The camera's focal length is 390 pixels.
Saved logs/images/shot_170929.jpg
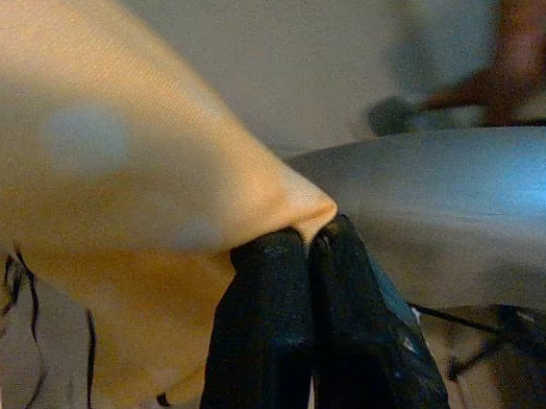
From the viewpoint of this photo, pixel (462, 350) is eighty-eight centimetres away.
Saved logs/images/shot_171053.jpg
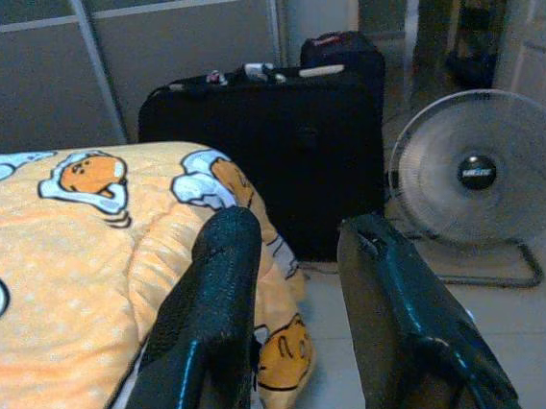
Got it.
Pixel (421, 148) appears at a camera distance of one hundred thirteen centimetres.
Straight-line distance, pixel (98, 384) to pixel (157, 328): thirty-one centimetres.
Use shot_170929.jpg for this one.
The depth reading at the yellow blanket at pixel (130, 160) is seven centimetres.
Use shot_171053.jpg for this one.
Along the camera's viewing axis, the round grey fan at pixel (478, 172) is one hundred six centimetres out.
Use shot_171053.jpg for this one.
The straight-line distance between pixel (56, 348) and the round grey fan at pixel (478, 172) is one hundred five centimetres.
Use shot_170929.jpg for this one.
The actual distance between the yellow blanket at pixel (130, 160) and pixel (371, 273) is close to five centimetres.
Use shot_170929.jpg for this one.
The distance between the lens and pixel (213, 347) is six centimetres.
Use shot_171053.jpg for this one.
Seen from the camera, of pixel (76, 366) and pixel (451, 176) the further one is pixel (451, 176).
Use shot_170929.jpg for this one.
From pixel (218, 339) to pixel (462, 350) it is ninety-eight centimetres.
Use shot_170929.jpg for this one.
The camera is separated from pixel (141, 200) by seven centimetres.
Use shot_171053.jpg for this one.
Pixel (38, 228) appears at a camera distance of fifty-two centimetres.
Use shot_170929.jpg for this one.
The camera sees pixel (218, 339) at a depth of six centimetres.
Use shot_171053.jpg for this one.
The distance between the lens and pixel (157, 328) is seven centimetres.
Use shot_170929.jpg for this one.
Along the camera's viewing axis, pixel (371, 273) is seven centimetres out.
